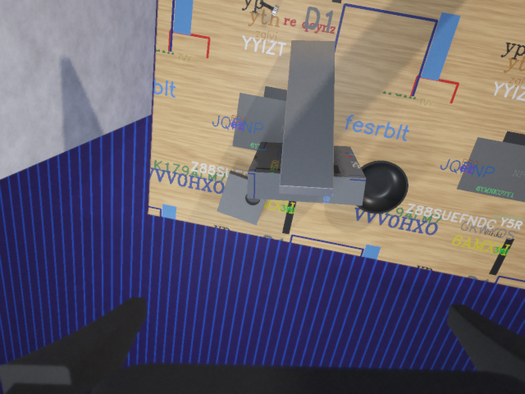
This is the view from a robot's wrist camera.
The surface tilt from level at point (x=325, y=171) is 48°.
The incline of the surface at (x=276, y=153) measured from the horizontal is 90°.
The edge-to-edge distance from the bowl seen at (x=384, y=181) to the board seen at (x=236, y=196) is 11.6 cm.
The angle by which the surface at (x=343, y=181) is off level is 1°.
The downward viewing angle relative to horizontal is 67°.
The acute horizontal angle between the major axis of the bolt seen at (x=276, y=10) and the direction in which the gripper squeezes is 25°.
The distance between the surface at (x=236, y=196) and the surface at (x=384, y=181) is 22.2 cm.
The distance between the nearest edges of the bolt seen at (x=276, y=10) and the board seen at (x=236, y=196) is 22.1 cm.
